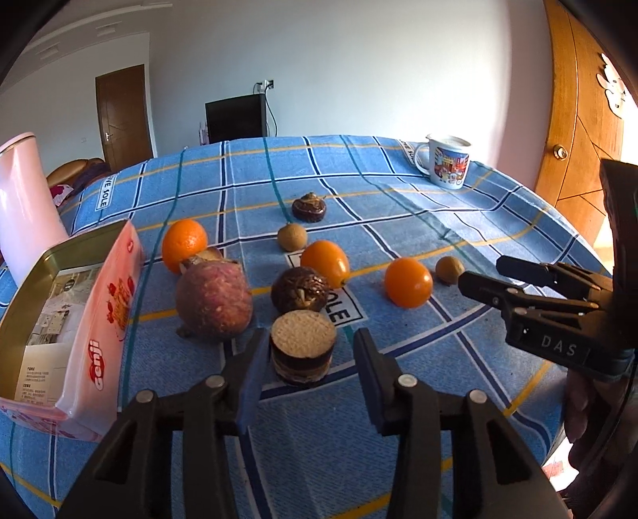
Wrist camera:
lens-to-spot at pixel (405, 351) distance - 0.143 meters
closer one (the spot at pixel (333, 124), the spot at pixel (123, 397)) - The spot at pixel (123, 397)
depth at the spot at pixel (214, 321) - 0.123 meters
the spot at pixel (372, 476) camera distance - 0.085 meters
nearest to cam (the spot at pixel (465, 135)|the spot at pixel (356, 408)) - The spot at pixel (356, 408)
